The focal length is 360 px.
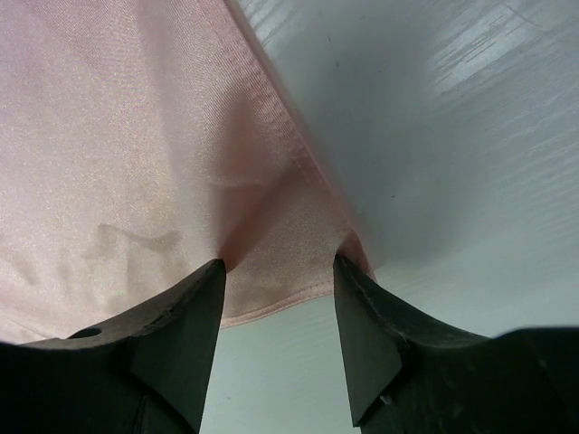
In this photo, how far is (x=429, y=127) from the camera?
0.12 meters

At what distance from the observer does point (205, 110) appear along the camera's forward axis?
0.404 ft

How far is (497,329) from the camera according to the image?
16.1 centimetres

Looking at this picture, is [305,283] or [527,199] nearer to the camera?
[527,199]

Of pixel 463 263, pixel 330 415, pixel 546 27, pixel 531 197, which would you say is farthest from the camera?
pixel 330 415

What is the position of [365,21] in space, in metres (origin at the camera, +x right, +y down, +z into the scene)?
(0.021, -0.057, 0.102)

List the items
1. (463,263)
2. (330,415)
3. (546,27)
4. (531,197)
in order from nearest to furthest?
(546,27), (531,197), (463,263), (330,415)

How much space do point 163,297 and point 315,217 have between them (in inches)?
2.55

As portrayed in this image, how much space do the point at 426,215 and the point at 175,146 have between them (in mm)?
97

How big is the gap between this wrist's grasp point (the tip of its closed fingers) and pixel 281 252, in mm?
6

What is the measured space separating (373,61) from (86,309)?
0.664 feet

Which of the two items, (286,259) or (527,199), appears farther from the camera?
(286,259)

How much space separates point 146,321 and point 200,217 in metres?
0.07

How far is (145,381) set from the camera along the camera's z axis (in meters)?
0.07

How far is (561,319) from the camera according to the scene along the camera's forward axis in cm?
15.2

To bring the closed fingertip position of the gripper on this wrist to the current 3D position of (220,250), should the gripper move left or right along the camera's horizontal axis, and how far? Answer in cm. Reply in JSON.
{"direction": "left", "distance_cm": 2.6}

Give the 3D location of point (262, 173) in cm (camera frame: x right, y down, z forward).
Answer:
(-1.0, -1.7, 13.2)

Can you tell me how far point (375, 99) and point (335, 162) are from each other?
0.03 metres

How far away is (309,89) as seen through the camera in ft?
0.38

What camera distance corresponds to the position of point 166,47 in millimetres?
115

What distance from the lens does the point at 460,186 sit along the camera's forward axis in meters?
0.12

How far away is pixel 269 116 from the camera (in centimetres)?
12.0

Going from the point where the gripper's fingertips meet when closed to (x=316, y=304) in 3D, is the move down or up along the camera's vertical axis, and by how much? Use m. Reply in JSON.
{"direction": "down", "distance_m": 0.021}

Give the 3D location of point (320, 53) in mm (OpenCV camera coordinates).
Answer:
(9, -51, 109)

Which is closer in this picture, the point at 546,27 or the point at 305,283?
the point at 546,27

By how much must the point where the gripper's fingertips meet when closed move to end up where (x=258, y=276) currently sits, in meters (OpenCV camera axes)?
(-0.010, 0.006, 0.013)

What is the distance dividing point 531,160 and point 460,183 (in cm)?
2.2
